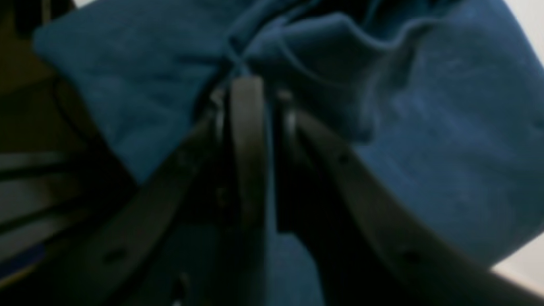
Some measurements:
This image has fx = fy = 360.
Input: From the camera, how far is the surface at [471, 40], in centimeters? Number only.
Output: 17.3
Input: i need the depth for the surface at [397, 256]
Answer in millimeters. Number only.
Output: 58
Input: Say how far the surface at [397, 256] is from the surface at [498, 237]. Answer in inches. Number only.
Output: 6.1
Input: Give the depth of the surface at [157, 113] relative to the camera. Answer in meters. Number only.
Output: 0.175
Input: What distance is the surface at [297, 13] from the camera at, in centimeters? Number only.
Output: 17.0
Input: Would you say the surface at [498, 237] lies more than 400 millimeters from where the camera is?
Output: No.
